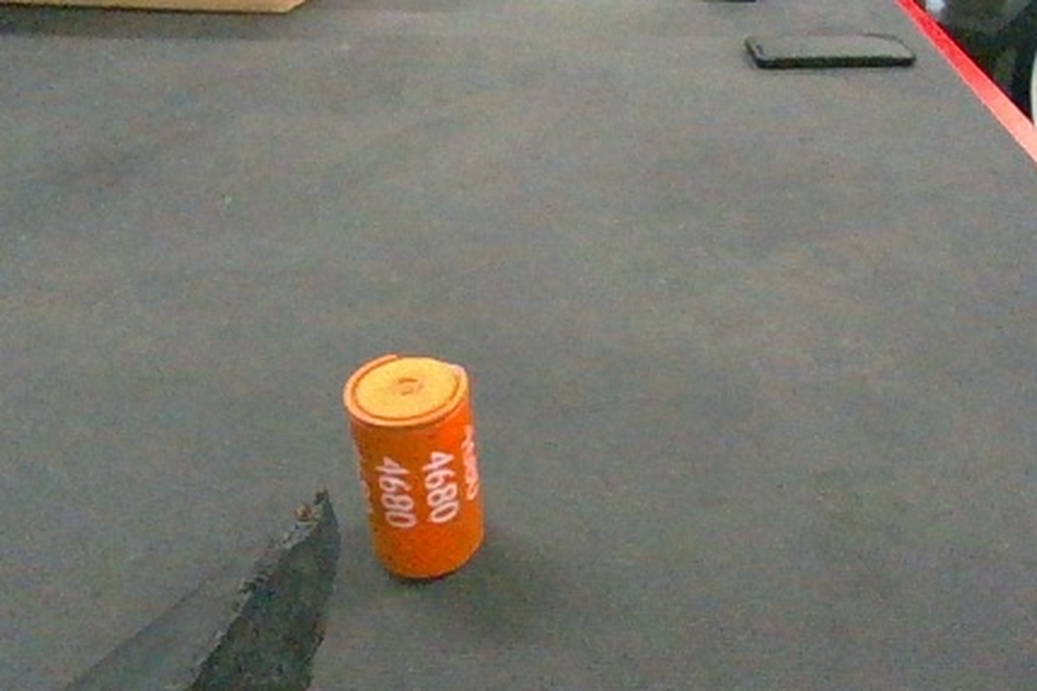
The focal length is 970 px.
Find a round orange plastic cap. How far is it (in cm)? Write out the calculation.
Location: (400, 390)
Endpoints: (346, 391), (462, 391)
Size in the image = 462 - 346 = 116 px
True size ~ 4.3 cm
Distance from the camera = focal length * true size / size in the image = 970 * 4.3 / 116 = 36.0 cm
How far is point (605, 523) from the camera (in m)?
0.418
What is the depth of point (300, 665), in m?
0.093
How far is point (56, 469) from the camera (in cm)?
44.3
